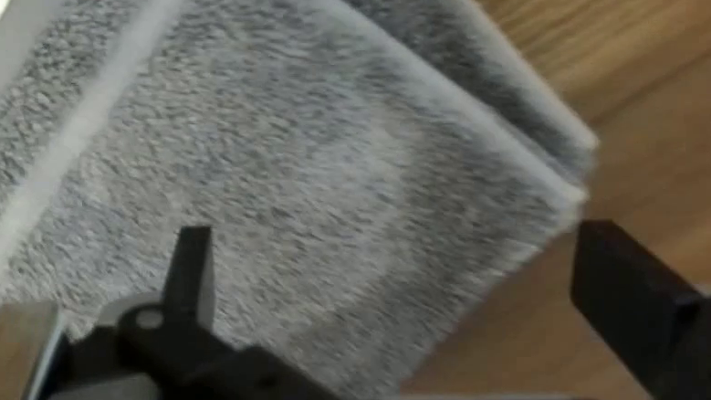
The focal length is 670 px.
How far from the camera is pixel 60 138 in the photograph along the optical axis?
0.206 meters

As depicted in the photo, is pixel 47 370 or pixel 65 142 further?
pixel 65 142

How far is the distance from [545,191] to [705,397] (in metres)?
0.138

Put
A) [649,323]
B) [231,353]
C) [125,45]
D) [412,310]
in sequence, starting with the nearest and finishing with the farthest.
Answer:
[231,353], [649,323], [125,45], [412,310]

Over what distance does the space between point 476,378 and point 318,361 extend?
6.4 cm

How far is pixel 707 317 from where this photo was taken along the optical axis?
12.2cm

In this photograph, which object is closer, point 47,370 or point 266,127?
point 47,370

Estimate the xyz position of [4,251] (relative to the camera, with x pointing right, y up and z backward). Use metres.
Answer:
(-0.121, -0.018, -0.221)

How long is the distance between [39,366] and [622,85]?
19.4 cm

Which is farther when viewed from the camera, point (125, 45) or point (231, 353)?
point (125, 45)

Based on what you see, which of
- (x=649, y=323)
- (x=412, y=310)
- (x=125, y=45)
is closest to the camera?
(x=649, y=323)

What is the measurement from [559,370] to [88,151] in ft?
0.640

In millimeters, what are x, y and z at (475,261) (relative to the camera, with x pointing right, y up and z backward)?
(41, -21, -238)

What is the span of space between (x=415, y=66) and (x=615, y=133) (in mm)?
74

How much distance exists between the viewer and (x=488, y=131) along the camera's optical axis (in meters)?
0.218

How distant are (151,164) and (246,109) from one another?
3.7cm

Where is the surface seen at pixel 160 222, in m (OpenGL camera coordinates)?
(-0.066, -0.008, -0.222)

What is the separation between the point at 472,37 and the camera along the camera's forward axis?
20.9cm

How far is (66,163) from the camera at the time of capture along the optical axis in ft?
0.689

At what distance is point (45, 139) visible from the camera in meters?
0.206

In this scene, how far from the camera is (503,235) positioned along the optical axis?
233mm

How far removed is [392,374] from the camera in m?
0.258

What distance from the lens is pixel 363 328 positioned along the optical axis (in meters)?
0.248
